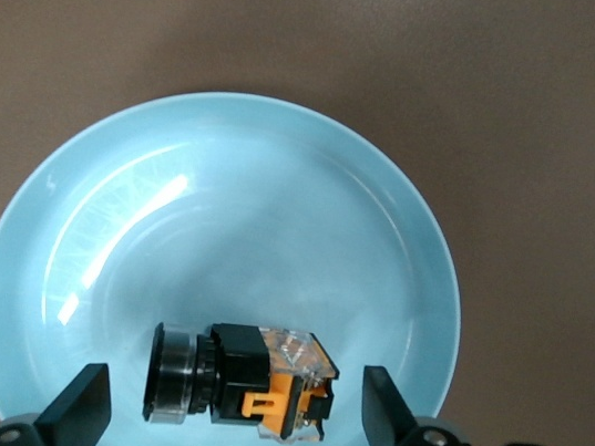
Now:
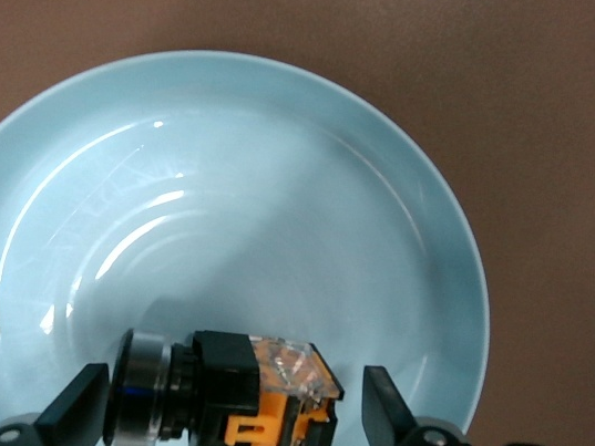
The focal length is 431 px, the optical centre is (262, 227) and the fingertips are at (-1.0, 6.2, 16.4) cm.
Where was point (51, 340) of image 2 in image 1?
[88, 328]
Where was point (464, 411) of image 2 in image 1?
[443, 381]
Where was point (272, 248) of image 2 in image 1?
[274, 247]
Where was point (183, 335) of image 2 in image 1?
[203, 327]
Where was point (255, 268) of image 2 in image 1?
[260, 264]
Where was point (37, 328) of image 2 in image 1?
[76, 318]
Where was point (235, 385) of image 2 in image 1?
[250, 368]
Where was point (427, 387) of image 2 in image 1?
[411, 364]
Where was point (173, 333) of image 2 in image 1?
[195, 325]
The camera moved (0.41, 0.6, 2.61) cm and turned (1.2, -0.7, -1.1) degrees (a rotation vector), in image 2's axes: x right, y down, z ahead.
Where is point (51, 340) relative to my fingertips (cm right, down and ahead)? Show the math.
In image 1: (88, 328)
Lens distortion: small
With the camera's turn undone = (88, 328) rotated by (-1.2, 0.7, 1.1) degrees = (91, 334)
Shift in x = 91 - 51 = 40 px
Pixels from centre = 91 - 262 = -171 px
Depth = (focal length * move right - pixels from centre * move ahead) / shift = (431 * 0.41 - (-171) * 2.61) / 40 = (176.71 - (-446.31)) / 40 = 623.02 / 40 = 15.6 cm
Right of the camera = (x - centre x) * depth / focal length = (51 - 262) * 15.6 / 431 = -7.6 cm
Down from the camera = (y - centre y) * depth / focal length = (340 - 227) * 15.6 / 431 = 4.1 cm
From the fingertips = (right, down, depth) - fingertips = (-7.6, 4.1, 15.6) - (-1.0, 6.2, 16.4) = (-6.6, -2.1, -0.8) cm
Would the fingertips close on that exact spot? no
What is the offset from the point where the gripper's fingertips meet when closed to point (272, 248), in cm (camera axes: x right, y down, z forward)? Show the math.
In image 1: (274, 247)
Lens distortion: small, but the point shifts too little to triangulate reliably
Estimated depth ~ 14.6 cm
Right of the camera = (x - centre x) * depth / focal length = (272 - 262) * 14.6 / 431 = 0.3 cm
Down from the camera = (y - centre y) * depth / focal length = (248 - 227) * 14.6 / 431 = 0.7 cm
From the fingertips = (right, down, depth) - fingertips = (0.3, 0.7, 14.6) - (-1.0, 6.2, 16.4) = (1.3, -5.5, -1.8) cm
Would the fingertips close on that exact spot? no
